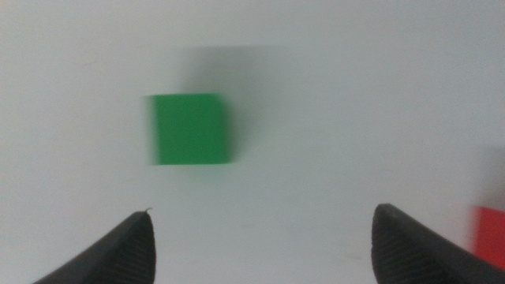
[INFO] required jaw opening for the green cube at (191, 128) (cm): 4.7
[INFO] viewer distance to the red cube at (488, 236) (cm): 26.1
